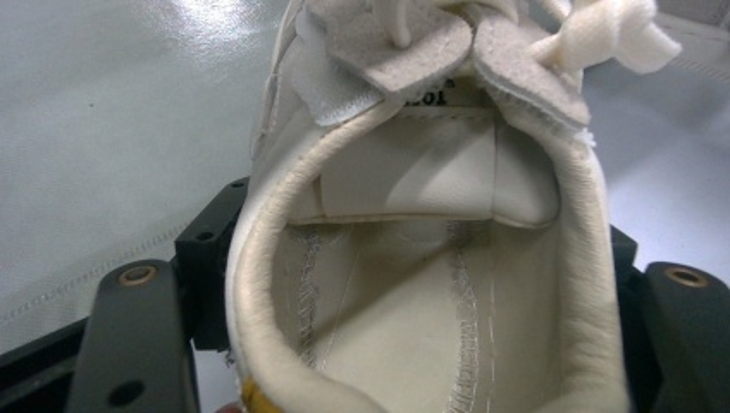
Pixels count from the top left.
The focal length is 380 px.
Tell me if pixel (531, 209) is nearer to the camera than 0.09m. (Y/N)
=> Y.
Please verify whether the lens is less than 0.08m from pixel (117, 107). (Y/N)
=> N.
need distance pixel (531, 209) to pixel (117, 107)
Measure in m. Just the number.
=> 0.191
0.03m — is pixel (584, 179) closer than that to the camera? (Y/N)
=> N.
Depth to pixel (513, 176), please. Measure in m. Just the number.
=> 0.067
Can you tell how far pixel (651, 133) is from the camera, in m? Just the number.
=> 0.197
